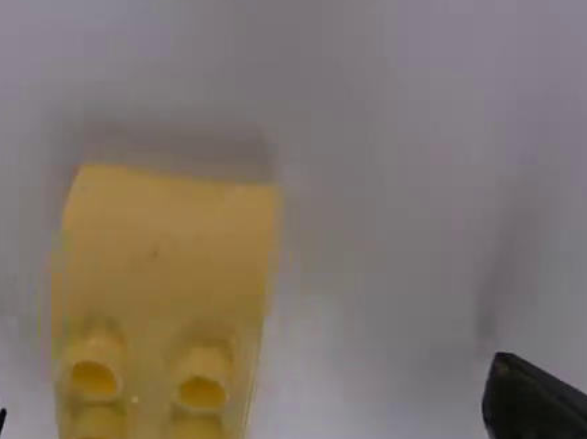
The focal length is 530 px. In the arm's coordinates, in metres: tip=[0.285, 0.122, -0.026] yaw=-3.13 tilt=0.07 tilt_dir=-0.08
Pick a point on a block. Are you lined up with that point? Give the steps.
Block: pixel (161, 261)
Where the gripper would land: (240, 386)
Gap right in the image ≈ -0.011 m
Gap up in the image ≈ 0.030 m
Image right, in the arm's axes = (cos(yaw), sin(yaw)) = (cos(-3.13), sin(-3.13)) = (-1.000, -0.012)
Image up, in the arm's axes = (-sin(yaw), cos(yaw)) = (0.012, -1.000)
Move = gap right · image right + gap up · image up = -0.011 · (-1.000, -0.012) + 0.030 · (0.012, -1.000) = (0.011, -0.030) m
Target = tip + move = (0.285, 0.122) + (0.011, -0.030) = (0.296, 0.092) m
Length of the move = √(0.011² + (-0.030)²) = 0.032 m
Lined up (within 0.02 m)? 0.032 ≥ 0.02, so no
